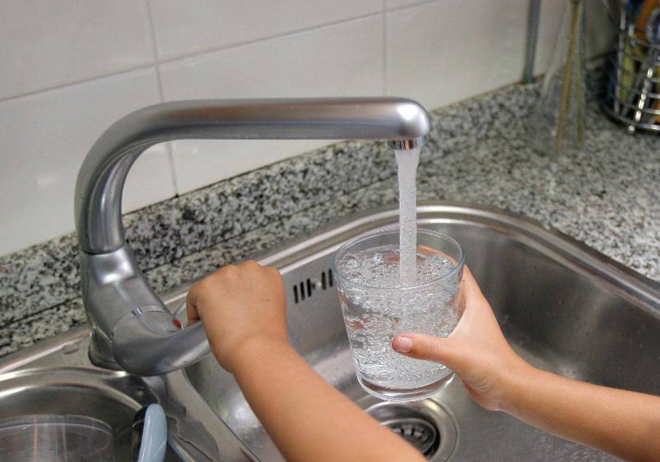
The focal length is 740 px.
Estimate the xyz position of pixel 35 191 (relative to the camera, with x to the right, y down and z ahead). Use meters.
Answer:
(-0.31, -0.04, 0.79)

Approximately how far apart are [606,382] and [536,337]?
11cm

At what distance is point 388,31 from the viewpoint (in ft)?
3.22

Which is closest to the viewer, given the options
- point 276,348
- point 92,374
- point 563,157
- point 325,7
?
point 276,348

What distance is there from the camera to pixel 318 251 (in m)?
0.90

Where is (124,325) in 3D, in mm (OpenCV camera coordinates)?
(-185, 85, 663)

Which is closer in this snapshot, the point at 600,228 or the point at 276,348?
the point at 276,348

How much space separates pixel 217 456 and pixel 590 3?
959 mm

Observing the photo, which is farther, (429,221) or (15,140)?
(429,221)

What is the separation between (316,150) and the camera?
99cm

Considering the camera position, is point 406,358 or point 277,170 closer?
point 406,358

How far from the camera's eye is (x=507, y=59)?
3.79 ft

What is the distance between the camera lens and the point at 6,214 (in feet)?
2.55

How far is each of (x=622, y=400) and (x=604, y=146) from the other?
62 cm

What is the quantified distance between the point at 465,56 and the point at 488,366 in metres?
0.59

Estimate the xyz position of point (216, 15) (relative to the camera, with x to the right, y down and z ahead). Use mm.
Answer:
(-127, -240, 825)

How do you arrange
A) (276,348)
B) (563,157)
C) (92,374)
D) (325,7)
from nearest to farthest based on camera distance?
1. (276,348)
2. (92,374)
3. (325,7)
4. (563,157)

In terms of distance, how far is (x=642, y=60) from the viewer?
1.10 m

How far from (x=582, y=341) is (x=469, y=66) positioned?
45cm

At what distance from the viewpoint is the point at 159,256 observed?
886 millimetres

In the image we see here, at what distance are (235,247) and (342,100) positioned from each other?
470 mm

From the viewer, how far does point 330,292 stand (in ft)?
3.01

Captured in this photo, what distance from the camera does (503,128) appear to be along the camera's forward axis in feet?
3.88
